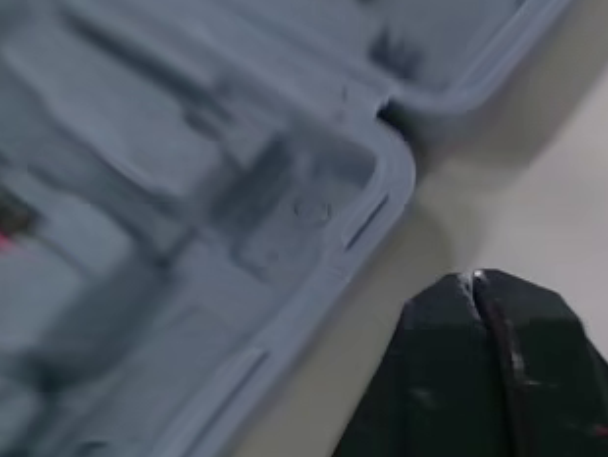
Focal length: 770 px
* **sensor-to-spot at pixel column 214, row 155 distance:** 0.187 m
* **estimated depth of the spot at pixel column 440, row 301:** 0.082 m
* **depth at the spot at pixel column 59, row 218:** 0.183 m
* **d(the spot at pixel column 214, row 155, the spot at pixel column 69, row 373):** 0.059 m
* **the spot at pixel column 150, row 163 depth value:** 0.186 m
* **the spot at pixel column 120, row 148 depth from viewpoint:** 0.187 m
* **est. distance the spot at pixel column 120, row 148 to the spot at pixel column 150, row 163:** 0.008 m
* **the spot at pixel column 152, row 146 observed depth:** 0.188 m
